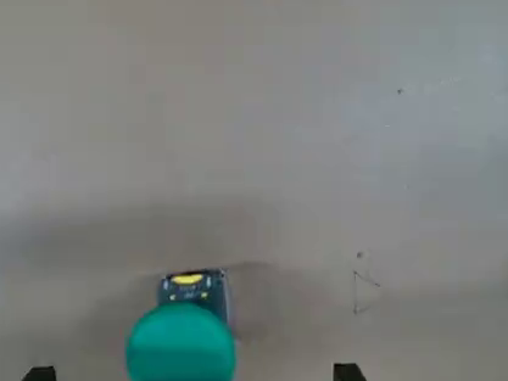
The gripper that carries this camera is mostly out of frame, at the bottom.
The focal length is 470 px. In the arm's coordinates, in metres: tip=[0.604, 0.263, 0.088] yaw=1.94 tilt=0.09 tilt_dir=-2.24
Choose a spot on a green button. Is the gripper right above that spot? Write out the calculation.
Green button: pixel (180, 354)
Where the gripper would land: (202, 358)
Error right in the picture ~ -0.007 m
Error up in the picture ~ 0.001 m
Picture right, in the arm's axes = (cos(yaw), sin(yaw)) = (cos(1.94), sin(1.94)) = (-0.361, 0.933)
Picture up, in the arm's axes = (-sin(yaw), cos(yaw)) = (-0.933, -0.361)
Move = error right * picture right + error up * picture up = -0.007 * (-0.361, 0.933) + 0.001 * (-0.933, -0.361) = (0.002, -0.007) m
Target = tip + move = (0.604, 0.263) + (0.002, -0.007) = (0.606, 0.256) m
Distance to move = sqrt(0.002**2 + (-0.007)**2) = 0.007 m
Lined up (within 0.02 m)? 0.007 < 0.02, so yes
